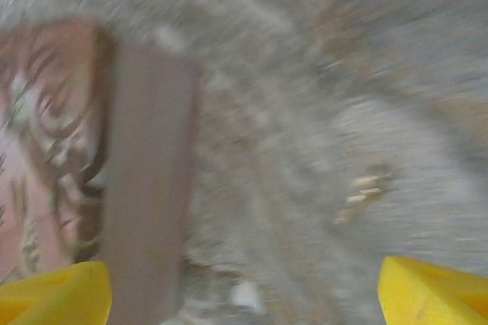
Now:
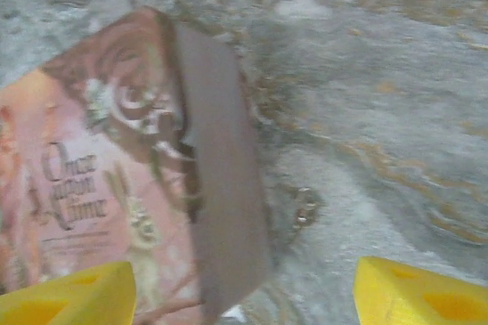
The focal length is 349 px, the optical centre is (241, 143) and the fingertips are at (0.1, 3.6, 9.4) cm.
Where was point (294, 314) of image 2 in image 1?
[333, 314]
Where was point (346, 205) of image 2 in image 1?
[431, 181]
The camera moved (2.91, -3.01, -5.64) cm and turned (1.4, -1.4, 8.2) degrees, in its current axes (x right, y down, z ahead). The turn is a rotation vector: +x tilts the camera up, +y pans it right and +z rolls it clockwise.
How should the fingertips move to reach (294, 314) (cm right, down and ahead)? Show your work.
Match in image 1: (333, 314)
Lens distortion: small
With the camera's turn undone = (333, 314) rotated by (-1.4, 1.4, -8.2) degrees = (368, 310)
Parallax in x = 368 − 294 = 74 px
Pixels from centre = 368 − 241 = 127 px
Depth = (focal length × move right − pixels from centre × move ahead) / parallax = (349 × 2.91 − 127 × (-5.64)) / 74 = (1015.59 − (-716.28)) / 74 = 1731.87 / 74 = 23.4 cm
Right of the camera = (x − centre x) × depth / focal length = (294 − 241) × 23.4 / 349 = 3.6 cm
Down from the camera = (y − centre y) × depth / focal length = (314 − 143) × 23.4 / 349 = 11.5 cm
From the fingertips = (right, down, depth) − fingertips = (3.6, 11.5, 23.4) − (0.1, 3.6, 9.4) = (3.5, 7.9, 14.0) cm
Between the fingers? no
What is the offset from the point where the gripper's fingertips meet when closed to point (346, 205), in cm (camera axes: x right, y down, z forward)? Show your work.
Match in image 1: (431, 181)
Lens distortion: small
With the camera's turn undone = (431, 181) rotated by (-1.4, 1.4, -8.2) degrees = (447, 162)
Parallax in x = 447 − 346 = 101 px
Pixels from centre = 447 − 241 = 206 px
Depth = (focal length × move right − pixels from centre × move ahead) / parallax = (349 × 2.91 − 206 × (-5.64)) / 101 = (1015.59 − (-1161.84)) / 101 = 2177.43 / 101 = 21.6 cm
Right of the camera = (x − centre x) × depth / focal length = (346 − 241) × 21.6 / 349 = 6.5 cm
Down from the camera = (y − centre y) × depth / focal length = (205 − 143) × 21.6 / 349 = 3.8 cm
From the fingertips = (right, down, depth) − fingertips = (6.5, 3.8, 21.6) − (0.1, 3.6, 9.4) = (6.4, 0.2, 12.2) cm
Between the fingers? no
